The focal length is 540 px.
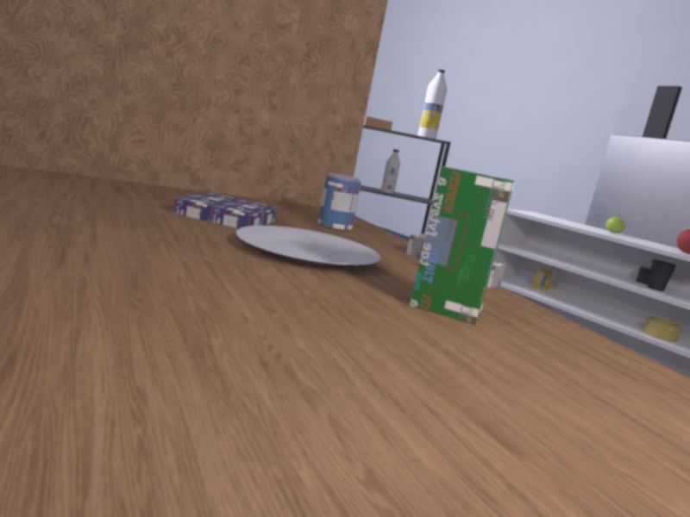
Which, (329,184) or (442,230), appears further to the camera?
(329,184)

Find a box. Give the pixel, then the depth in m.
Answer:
(461, 243), 0.648 m

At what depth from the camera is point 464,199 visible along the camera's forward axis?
0.639 metres

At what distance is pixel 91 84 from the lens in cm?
114.1

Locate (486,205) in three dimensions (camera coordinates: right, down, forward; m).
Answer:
(0.164, -0.062, 0.631)

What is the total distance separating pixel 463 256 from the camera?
25.53 inches

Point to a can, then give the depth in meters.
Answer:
[339,202], 1.107 meters

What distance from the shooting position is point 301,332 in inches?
20.58

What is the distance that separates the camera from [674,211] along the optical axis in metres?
2.178

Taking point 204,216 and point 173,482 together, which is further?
point 204,216

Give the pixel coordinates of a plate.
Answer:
[308, 246]

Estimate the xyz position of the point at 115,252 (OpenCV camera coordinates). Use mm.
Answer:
(-281, -8, 664)

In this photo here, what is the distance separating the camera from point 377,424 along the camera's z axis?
379mm

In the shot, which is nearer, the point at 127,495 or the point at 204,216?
the point at 127,495

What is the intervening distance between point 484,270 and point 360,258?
0.255m

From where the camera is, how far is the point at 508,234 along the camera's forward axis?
2034 mm

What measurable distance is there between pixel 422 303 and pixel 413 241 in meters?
0.339

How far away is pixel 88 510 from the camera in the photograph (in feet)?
0.823

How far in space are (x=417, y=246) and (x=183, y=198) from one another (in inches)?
16.88

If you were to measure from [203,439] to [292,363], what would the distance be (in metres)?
0.137
